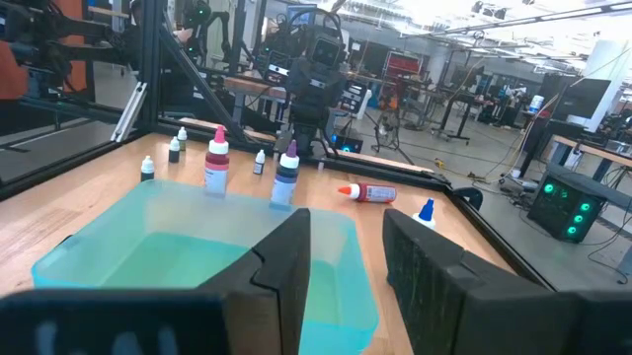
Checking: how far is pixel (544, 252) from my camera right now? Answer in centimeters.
Roughly 244.9cm from the viewpoint.
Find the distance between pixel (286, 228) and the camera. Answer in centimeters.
It's roughly 8.9cm from the lens.
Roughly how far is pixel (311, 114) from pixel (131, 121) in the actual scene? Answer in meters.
Roughly 0.379m.
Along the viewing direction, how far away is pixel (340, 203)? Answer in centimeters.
I'd say 59.8cm.
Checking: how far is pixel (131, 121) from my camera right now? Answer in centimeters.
Roughly 67.0cm.
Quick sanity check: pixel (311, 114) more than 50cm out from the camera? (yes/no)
Yes.
